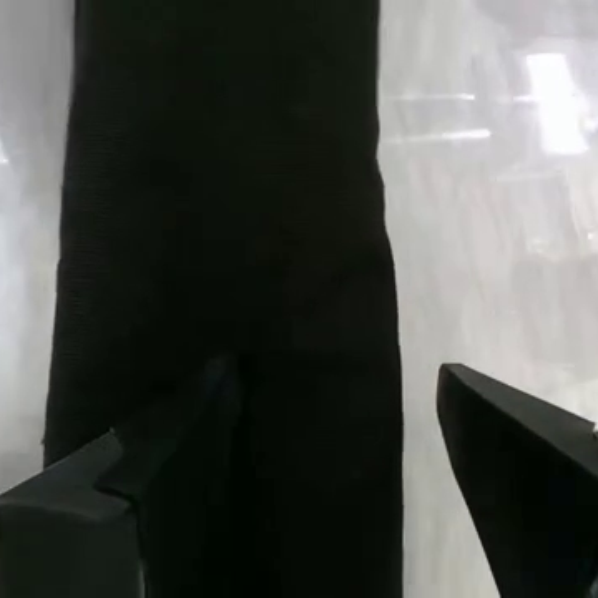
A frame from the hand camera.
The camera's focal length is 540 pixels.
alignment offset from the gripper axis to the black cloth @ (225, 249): left 2.3 cm, up 2.8 cm
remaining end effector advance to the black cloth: 1.1 cm
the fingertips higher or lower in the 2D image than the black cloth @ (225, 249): lower
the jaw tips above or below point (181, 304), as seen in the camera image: below
